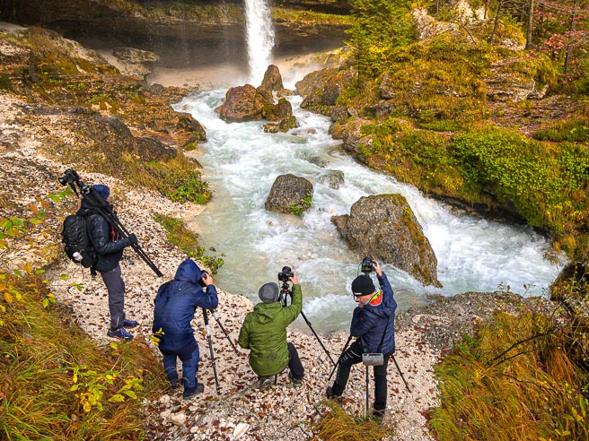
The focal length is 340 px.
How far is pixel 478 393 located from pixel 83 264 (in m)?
5.67

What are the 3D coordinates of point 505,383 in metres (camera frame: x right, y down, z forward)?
(2.89, 2.17, 4.71)

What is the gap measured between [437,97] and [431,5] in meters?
10.8

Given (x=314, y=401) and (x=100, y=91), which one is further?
(x=100, y=91)

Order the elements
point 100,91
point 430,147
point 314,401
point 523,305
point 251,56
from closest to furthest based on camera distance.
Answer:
point 314,401, point 523,305, point 430,147, point 100,91, point 251,56

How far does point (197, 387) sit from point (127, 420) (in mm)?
947

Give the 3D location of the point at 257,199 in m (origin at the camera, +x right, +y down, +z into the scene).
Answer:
(-1.20, -0.83, 11.91)

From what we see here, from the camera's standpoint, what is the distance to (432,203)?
37.7 ft

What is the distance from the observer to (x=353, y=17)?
1944cm

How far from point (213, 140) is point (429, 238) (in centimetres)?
1116

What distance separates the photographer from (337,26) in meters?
29.6

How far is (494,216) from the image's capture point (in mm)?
10779

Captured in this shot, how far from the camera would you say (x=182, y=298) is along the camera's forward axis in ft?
14.1

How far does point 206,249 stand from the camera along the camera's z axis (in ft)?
31.2

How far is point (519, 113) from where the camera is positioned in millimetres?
12100

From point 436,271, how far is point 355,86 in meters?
13.4

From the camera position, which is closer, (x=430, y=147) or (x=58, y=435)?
(x=58, y=435)

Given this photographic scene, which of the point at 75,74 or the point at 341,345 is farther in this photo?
the point at 75,74

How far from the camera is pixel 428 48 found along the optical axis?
14.7 m

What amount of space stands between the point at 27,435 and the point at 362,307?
3.28 meters

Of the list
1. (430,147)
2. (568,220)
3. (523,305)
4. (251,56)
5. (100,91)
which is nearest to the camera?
(523,305)

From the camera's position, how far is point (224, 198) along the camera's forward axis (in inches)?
475

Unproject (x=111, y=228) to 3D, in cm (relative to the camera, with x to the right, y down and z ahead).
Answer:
(-263, 6, 528)
